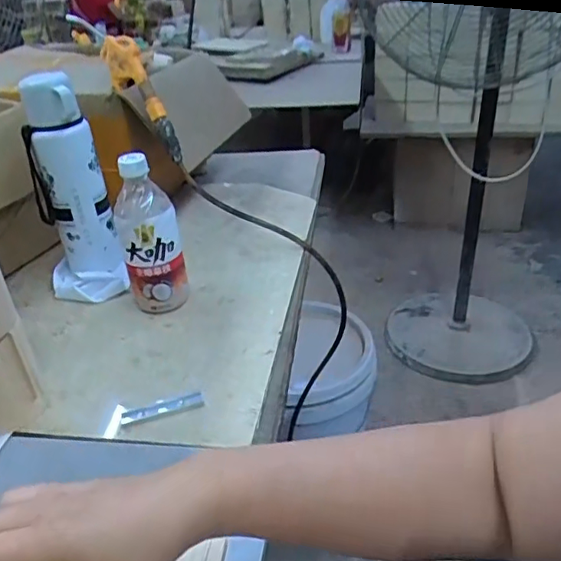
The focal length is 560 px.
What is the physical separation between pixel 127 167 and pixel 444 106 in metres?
1.71

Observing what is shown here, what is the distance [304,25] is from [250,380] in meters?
1.66

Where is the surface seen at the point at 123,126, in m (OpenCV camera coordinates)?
(-0.223, -0.219, 0.799)

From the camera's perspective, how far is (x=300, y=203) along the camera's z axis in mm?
911

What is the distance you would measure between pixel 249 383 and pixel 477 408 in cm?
113.9

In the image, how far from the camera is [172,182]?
83.0 cm

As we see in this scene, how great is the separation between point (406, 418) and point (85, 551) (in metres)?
1.30

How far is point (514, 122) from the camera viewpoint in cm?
220.7

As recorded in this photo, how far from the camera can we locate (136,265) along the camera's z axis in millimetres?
646

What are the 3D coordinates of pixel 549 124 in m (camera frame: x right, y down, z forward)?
(0.984, -0.571, 2.068)

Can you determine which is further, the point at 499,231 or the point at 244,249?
the point at 499,231

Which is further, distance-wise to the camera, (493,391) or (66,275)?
(493,391)

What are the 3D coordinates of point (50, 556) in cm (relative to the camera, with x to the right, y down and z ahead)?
(-11.4, 13.7, 28.0)

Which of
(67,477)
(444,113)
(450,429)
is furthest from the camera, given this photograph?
(444,113)

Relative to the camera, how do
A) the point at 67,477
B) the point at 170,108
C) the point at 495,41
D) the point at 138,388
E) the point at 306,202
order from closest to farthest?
1. the point at 67,477
2. the point at 138,388
3. the point at 306,202
4. the point at 170,108
5. the point at 495,41

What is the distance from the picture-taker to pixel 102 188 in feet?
2.38

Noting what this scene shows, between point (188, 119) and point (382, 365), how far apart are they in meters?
0.88

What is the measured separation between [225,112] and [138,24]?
1300 mm

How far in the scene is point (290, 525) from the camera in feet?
1.02

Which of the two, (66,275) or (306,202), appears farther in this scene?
(306,202)

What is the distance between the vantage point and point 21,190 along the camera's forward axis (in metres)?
0.74

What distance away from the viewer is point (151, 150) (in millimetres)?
807

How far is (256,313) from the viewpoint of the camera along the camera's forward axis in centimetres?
67.2
